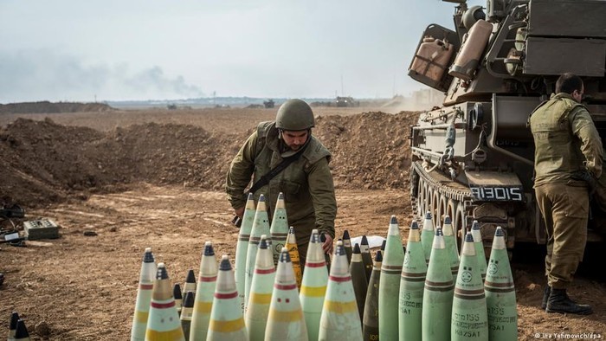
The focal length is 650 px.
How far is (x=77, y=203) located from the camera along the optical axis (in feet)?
45.3

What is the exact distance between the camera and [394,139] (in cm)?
1759

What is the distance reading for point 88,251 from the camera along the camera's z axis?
8.99 meters

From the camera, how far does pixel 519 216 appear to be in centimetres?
642

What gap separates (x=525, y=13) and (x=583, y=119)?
5.80ft

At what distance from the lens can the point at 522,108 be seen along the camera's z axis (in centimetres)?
640

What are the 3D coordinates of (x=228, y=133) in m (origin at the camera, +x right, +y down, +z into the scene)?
(-2.49, -1.24, 21.77)

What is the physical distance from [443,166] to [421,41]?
262 centimetres

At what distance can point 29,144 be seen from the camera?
16938mm

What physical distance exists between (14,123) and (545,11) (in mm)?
15461

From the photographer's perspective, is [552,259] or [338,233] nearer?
[552,259]

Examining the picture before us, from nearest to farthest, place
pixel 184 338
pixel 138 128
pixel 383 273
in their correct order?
pixel 184 338, pixel 383 273, pixel 138 128

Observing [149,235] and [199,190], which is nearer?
[149,235]

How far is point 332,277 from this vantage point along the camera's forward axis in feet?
9.86

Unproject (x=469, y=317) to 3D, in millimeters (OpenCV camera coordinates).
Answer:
(809, 712, 3145)

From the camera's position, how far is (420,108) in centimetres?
3900

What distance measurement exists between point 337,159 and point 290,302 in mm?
14932

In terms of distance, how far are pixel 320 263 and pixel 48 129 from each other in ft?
57.1

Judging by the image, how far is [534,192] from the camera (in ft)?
21.2

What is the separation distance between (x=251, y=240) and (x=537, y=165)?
9.55ft

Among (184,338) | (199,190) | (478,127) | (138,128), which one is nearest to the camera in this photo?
(184,338)

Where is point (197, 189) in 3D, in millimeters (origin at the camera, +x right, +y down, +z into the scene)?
(-2726, 505, 16797)
